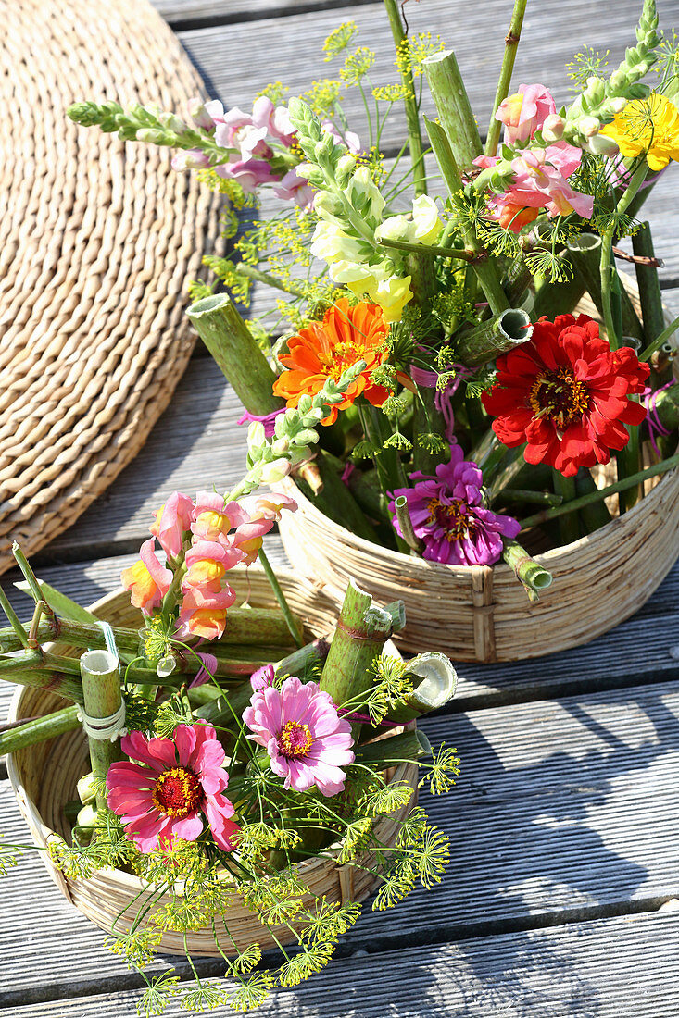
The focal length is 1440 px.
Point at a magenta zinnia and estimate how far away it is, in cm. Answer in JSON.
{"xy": [172, 788], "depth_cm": 74.4}
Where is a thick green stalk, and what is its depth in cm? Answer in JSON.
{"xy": [471, 241], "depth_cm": 74.5}
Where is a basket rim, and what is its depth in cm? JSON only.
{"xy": [499, 567], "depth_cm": 84.2}
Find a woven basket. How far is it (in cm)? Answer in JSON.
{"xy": [118, 887], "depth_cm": 77.0}
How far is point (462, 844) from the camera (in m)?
0.904
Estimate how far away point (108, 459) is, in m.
1.054
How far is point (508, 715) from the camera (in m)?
0.955
